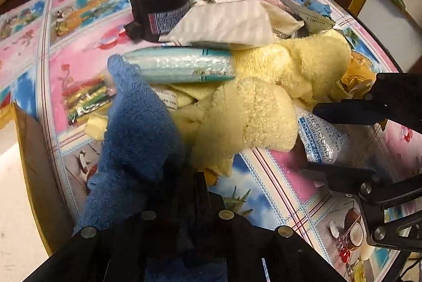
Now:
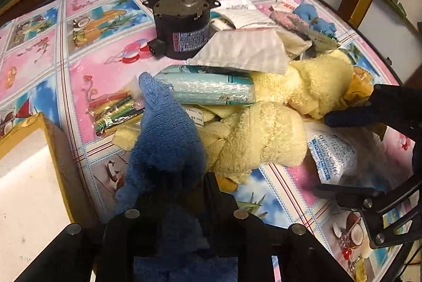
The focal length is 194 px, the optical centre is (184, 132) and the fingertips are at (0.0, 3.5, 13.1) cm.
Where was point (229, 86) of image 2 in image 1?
[204, 58]
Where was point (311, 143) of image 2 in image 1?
[299, 122]
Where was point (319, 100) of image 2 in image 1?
[312, 82]
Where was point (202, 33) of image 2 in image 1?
[180, 13]
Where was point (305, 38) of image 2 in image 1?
[296, 18]
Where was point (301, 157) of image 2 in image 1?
[291, 139]
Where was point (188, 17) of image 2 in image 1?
out of view
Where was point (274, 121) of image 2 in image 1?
[254, 96]
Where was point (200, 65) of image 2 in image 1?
[173, 41]
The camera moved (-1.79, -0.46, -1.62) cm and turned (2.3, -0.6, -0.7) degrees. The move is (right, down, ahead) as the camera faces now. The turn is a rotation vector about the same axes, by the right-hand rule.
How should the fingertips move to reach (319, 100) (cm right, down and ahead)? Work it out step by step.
Match in image 1: (312, 82)
Lens distortion: too large to triangulate
Depth by eye ≈ 13.9 cm
Right of the camera ≈ 11.8 cm
Down from the camera ≈ -2.8 cm
From the fingertips = (right, down, depth) − fingertips = (11.8, -2.8, 13.9) − (0.0, 3.5, 13.1) = (11.8, -6.3, 0.8) cm
Would the fingertips close on that exact spot? no
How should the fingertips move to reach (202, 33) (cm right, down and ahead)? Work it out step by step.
Match in image 1: (180, 13)
Lens distortion: too large to triangulate
Depth by eye ≈ 17.4 cm
Right of the camera ≈ 1.8 cm
Down from the camera ≈ -9.8 cm
From the fingertips = (right, down, depth) − fingertips = (1.8, -9.8, 17.4) − (0.0, 3.5, 13.1) = (1.8, -13.3, 4.3) cm
Would the fingertips close on that exact spot? no
